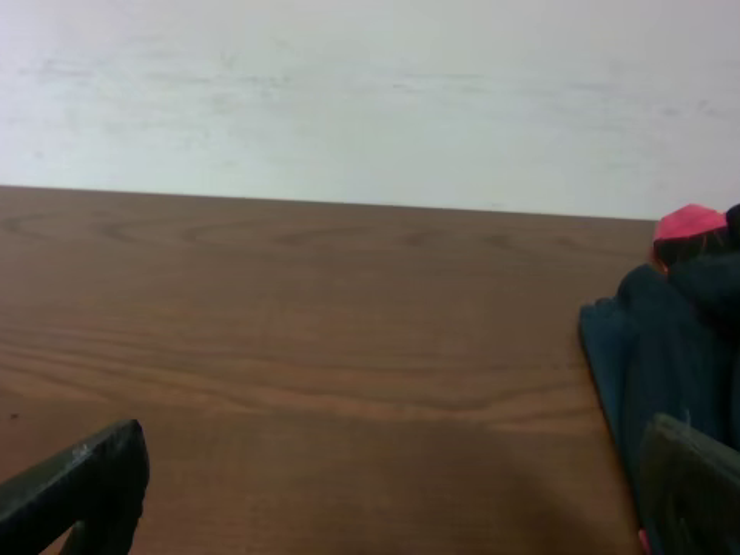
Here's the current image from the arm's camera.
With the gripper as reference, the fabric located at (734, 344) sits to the right.
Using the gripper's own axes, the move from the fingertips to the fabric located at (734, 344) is 0.256 m to the right, 0.129 m down and 0.245 m forward.
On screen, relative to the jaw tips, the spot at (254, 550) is lower.
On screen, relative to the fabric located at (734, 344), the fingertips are lower.
